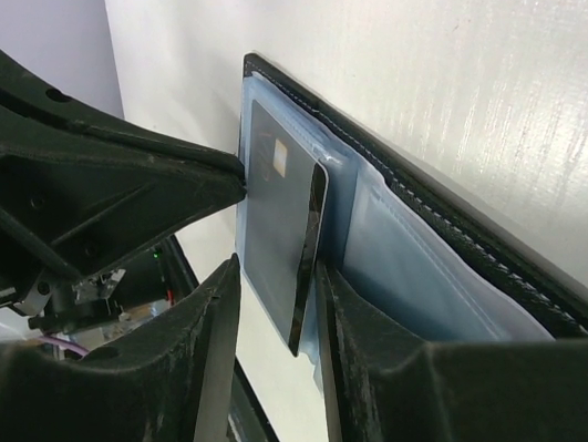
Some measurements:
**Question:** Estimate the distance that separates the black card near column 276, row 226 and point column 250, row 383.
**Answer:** Point column 250, row 383 lies at a distance from the black card near column 276, row 226 of about 0.182 m.

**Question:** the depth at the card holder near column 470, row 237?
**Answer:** Relative to the camera, the card holder near column 470, row 237 sits at a depth of 0.090 m.

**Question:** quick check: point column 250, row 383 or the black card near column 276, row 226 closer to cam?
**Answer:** The nearer to the camera, of point column 250, row 383 and the black card near column 276, row 226, is the black card near column 276, row 226.

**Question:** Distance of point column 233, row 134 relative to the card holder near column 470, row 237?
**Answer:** The card holder near column 470, row 237 and point column 233, row 134 sit about 0.153 m from each other.

